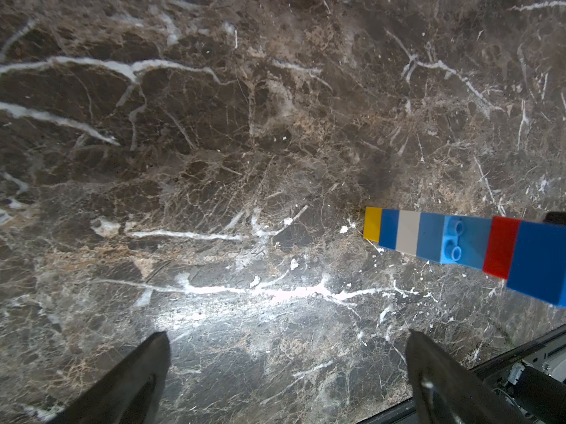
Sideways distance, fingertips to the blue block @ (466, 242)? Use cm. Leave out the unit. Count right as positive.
11.5
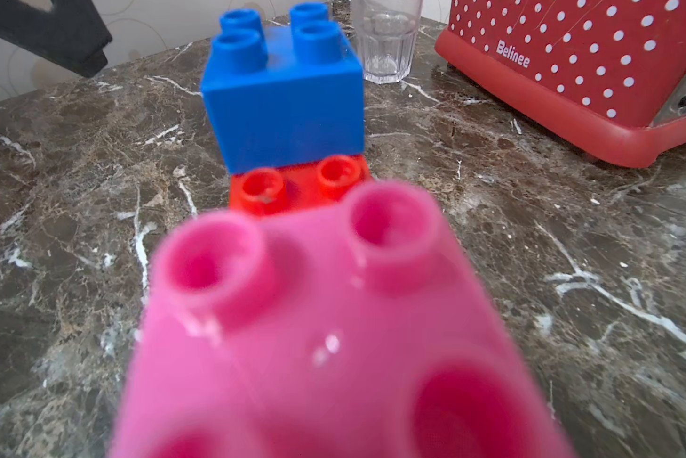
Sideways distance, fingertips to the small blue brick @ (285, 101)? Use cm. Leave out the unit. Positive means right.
-1.3
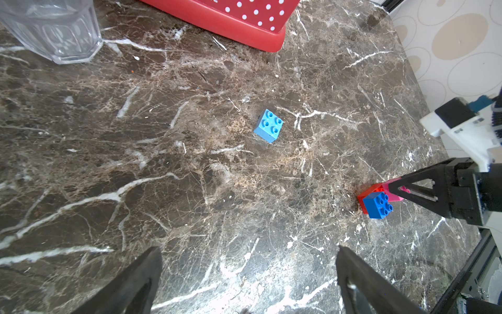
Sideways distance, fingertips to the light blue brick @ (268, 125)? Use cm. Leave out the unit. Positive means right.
2.8
